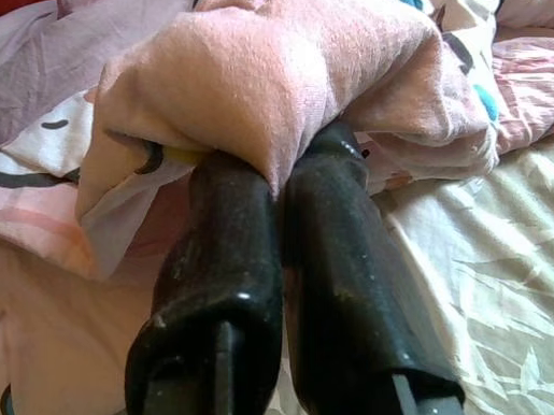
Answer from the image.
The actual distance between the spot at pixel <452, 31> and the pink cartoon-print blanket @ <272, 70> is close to 339 mm.
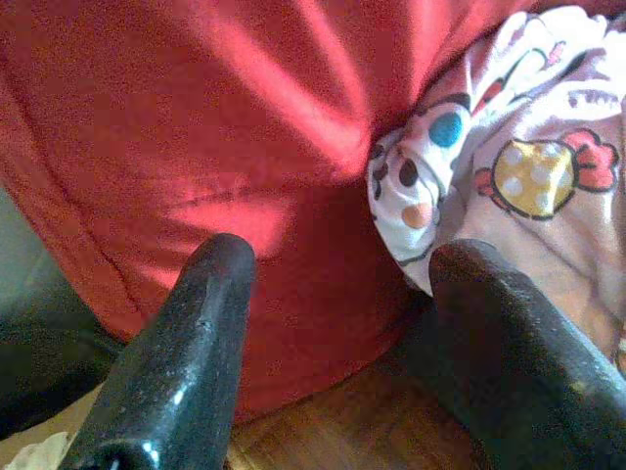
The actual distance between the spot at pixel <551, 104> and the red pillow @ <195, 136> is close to 301 mm.
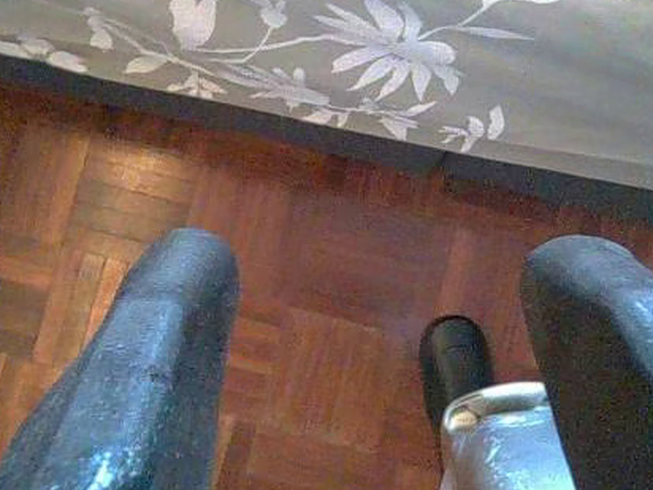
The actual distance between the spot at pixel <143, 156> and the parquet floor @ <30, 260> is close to 168 mm.
